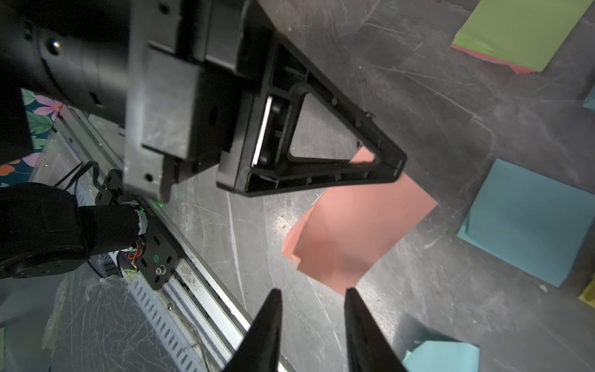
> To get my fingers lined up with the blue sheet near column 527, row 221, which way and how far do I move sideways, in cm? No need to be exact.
19 cm right
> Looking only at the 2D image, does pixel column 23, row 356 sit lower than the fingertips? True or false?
true
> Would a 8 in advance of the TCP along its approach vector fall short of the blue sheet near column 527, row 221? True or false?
false
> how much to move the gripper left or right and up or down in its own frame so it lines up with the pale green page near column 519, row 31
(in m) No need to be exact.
0.18 m right / 0.12 m up
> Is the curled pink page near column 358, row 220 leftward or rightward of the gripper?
right
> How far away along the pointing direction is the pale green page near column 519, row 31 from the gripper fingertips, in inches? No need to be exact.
6 in
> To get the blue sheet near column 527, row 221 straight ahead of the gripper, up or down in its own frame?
down
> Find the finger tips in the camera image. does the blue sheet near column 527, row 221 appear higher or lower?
higher
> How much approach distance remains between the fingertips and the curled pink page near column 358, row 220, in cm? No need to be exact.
3 cm
